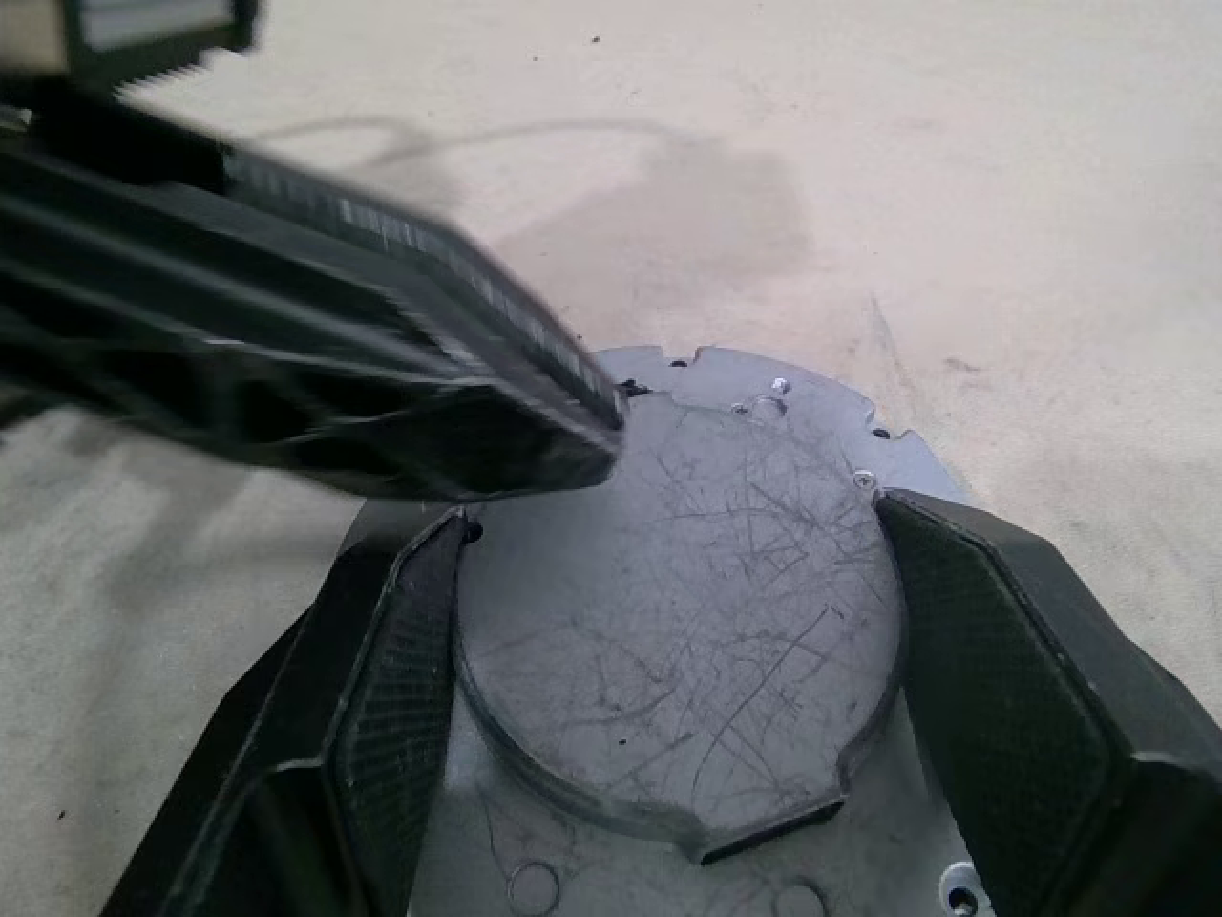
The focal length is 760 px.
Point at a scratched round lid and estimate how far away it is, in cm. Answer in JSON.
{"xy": [680, 629], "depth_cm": 8.9}
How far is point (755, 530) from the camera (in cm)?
9.8
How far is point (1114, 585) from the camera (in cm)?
12.2
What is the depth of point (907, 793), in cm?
8.4
